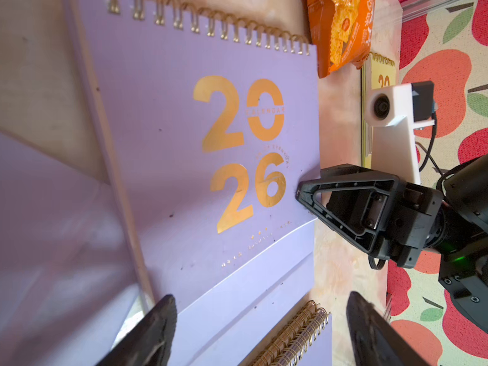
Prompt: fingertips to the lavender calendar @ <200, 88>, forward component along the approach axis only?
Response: Projected onto the approach axis, the distance from the fingertips to the lavender calendar @ <200, 88> comes to 56 millimetres.

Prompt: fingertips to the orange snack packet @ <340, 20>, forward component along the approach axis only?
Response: Projected onto the approach axis, the distance from the fingertips to the orange snack packet @ <340, 20> comes to 148 millimetres.

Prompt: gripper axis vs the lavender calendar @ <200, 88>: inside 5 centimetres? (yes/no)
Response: no

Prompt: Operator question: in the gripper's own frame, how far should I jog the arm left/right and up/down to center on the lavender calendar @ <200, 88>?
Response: To center the lavender calendar @ <200, 88> on the tool axis, the gripper moves 30 millimetres left and 80 millimetres up.

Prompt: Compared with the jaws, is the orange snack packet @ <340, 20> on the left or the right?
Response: Relative to the gripper, the orange snack packet @ <340, 20> is on the right.

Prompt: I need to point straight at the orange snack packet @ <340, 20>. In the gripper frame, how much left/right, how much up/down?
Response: The sideways and vertical offset from the gripper's axis to the orange snack packet @ <340, 20> is 68 millimetres right and 123 millimetres up.

